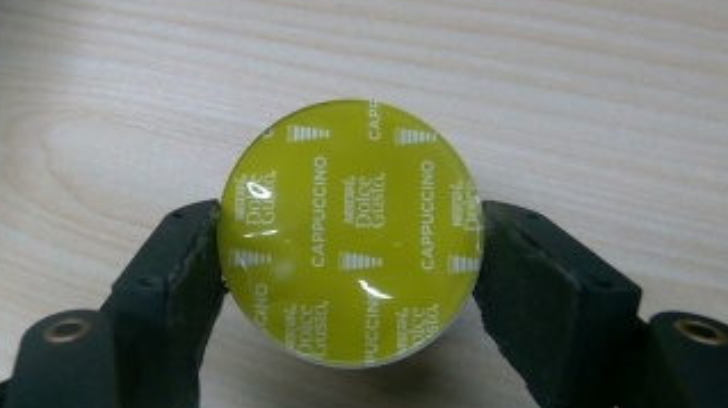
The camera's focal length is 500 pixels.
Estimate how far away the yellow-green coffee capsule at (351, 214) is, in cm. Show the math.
Real size ≈ 4.6 cm
Edges: (351, 101), (351, 365)
Size in pixels = 365 − 101 = 264 px
Distance from the camera = focal length × real size ÷ size in pixels = 500 × 4.6 ÷ 264 = 8.7 cm
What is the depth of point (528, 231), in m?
0.082
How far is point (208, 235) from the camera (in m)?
0.084
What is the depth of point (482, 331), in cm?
12.3
